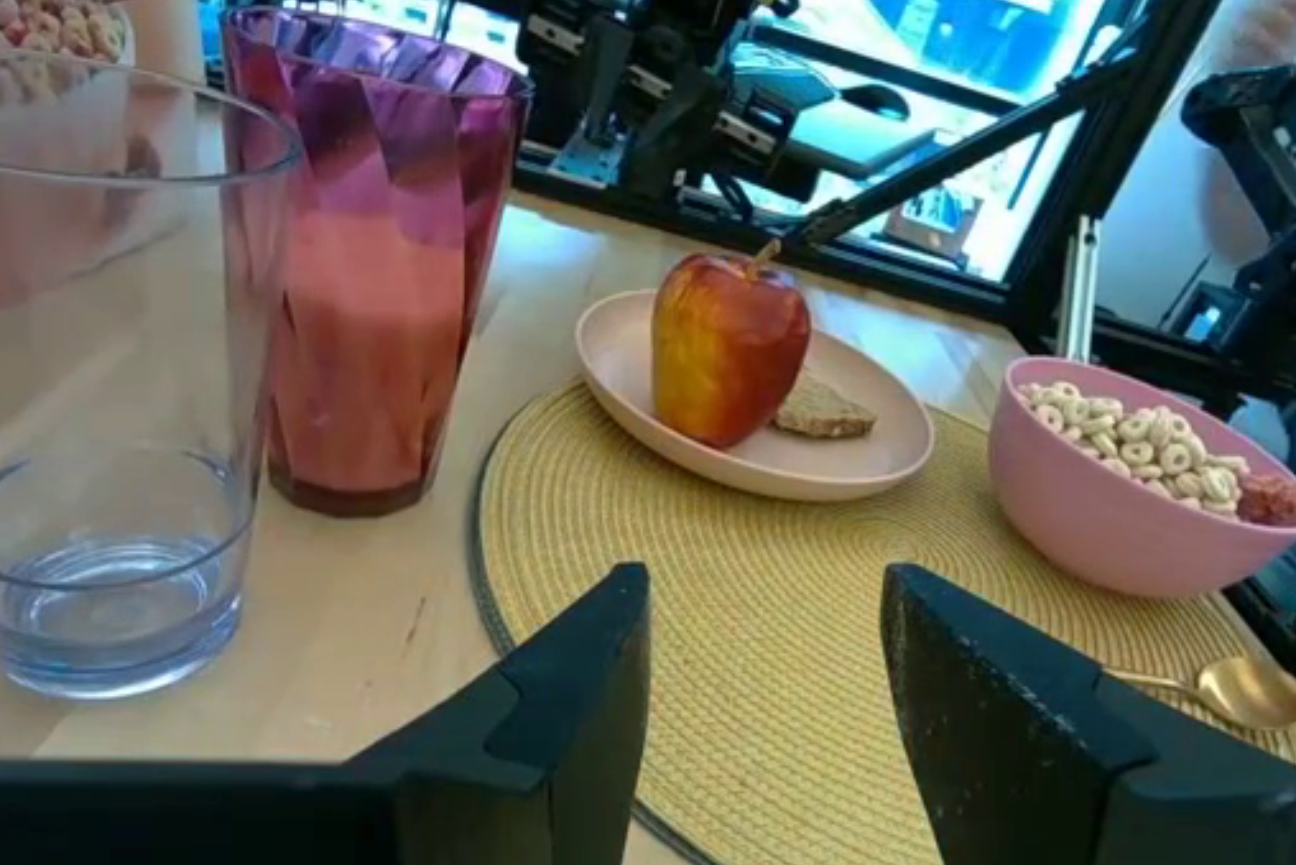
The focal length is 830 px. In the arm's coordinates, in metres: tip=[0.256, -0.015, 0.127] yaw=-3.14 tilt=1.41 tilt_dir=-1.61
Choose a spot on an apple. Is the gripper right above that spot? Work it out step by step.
Apple: at (728, 312)
Where the gripper would land: below the picture
Offset right in the picture: about 0.020 m
Offset up in the picture: about 0.264 m
Picture right, in the arm's axes = (cos(yaw), sin(yaw)) = (cos(-3.14), sin(-3.14)) = (-1.000, -0.002)
Picture up, in the arm's axes = (-sin(yaw), cos(yaw)) = (0.002, -1.000)
Move = offset right * picture right + offset up * picture up = 0.020 * (-1.000, -0.002) + 0.264 * (0.002, -1.000) = (-0.019, -0.264) m
Goal = tip + move = (0.256, -0.015) + (-0.019, -0.264) = (0.237, -0.279) m
Distance to move = sqrt((-0.019)^2 + (-0.264)^2) = 0.265 m
Lined up (within 0.02 m)? 0.265 >= 0.02, so no
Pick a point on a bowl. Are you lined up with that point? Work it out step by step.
Bowl: at (1149, 547)
Where the gripper would land: below the picture
Offset right in the picture: about 0.240 m
Offset up in the picture: about 0.229 m
Picture right, in the arm's axes = (cos(yaw), sin(yaw)) = (cos(-3.14), sin(-3.14)) = (-1.000, -0.002)
Picture up, in the arm's axes = (-sin(yaw), cos(yaw)) = (0.002, -1.000)
Move = offset right * picture right + offset up * picture up = 0.240 * (-1.000, -0.002) + 0.229 * (0.002, -1.000) = (-0.240, -0.229) m
Goal = tip + move = (0.256, -0.015) + (-0.240, -0.229) = (0.016, -0.244) m
Distance to move = sqrt((-0.240)^2 + (-0.229)^2) = 0.332 m
Lined up (within 0.02 m)? 0.332 >= 0.02, so no
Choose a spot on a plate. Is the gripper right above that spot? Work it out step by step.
Plate: at (792, 468)
Where the gripper would land: below the picture
Offset right in the picture: about 0.077 m
Offset up in the picture: about 0.273 m
Picture right, in the arm's axes = (cos(yaw), sin(yaw)) = (cos(-3.14), sin(-3.14)) = (-1.000, -0.002)
Picture up, in the arm's axes = (-sin(yaw), cos(yaw)) = (0.002, -1.000)
Move = offset right * picture right + offset up * picture up = 0.077 * (-1.000, -0.002) + 0.273 * (0.002, -1.000) = (-0.076, -0.273) m
Goal = tip + move = (0.256, -0.015) + (-0.076, -0.273) = (0.180, -0.288) m
Distance to move = sqrt((-0.076)^2 + (-0.273)^2) = 0.283 m
Lined up (within 0.02 m)? 0.283 >= 0.02, so no
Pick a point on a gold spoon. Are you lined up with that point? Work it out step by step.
Gold spoon: at (1251, 690)
Where the gripper would land: below the picture
Offset right in the picture: about 0.295 m
Offset up in the picture: about 0.189 m
Picture right, in the arm's axes = (cos(yaw), sin(yaw)) = (cos(-3.14), sin(-3.14)) = (-1.000, -0.002)
Picture up, in the arm's axes = (-sin(yaw), cos(yaw)) = (0.002, -1.000)
Move = offset right * picture right + offset up * picture up = 0.295 * (-1.000, -0.002) + 0.189 * (0.002, -1.000) = (-0.295, -0.190) m
Goal = tip + move = (0.256, -0.015) + (-0.295, -0.190) = (-0.039, -0.205) m
Distance to move = sqrt((-0.295)^2 + (-0.190)^2) = 0.351 m
Lined up (within 0.02 m)? 0.351 >= 0.02, so no
